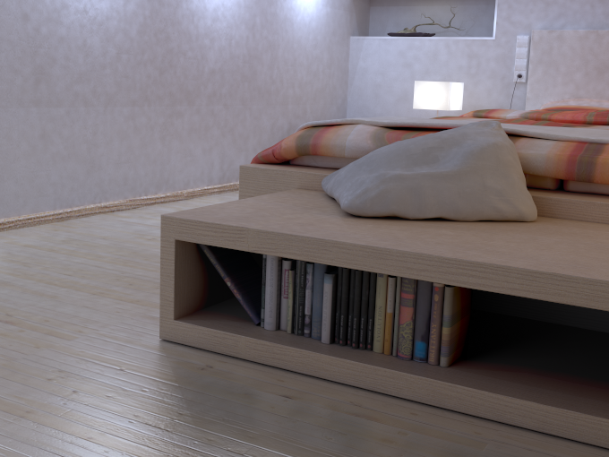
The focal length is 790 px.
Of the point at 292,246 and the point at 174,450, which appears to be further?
the point at 292,246

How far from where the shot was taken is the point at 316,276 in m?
1.77

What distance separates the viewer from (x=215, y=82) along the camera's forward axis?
4234 mm

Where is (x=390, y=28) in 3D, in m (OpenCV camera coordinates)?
(0.62, -1.45, 5.71)

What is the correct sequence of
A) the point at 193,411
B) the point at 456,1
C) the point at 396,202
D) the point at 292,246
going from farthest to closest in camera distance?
the point at 456,1, the point at 396,202, the point at 292,246, the point at 193,411

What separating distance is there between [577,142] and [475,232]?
592 mm

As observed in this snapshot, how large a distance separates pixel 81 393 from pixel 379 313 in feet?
2.07

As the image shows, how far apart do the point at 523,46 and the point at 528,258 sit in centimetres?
374

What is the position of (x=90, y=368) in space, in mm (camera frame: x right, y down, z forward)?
(-462, 301, 1711)

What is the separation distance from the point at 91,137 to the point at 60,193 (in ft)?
0.97

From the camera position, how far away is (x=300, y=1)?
193 inches

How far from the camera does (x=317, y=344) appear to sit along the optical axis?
1756 millimetres

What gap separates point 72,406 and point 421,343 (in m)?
0.71

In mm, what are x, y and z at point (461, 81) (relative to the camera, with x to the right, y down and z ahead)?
(1031, -967, 5202)

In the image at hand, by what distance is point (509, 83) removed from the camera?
16.6ft

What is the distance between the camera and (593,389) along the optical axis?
156 cm

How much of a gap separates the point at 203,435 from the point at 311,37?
399 centimetres

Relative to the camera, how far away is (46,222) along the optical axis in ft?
10.8

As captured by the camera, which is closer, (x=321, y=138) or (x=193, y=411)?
(x=193, y=411)

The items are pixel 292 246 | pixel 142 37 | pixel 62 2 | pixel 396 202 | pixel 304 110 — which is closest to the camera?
pixel 292 246

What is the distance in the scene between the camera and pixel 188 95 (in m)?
4.05

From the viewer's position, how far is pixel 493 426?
1510 mm

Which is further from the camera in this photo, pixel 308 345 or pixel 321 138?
pixel 321 138
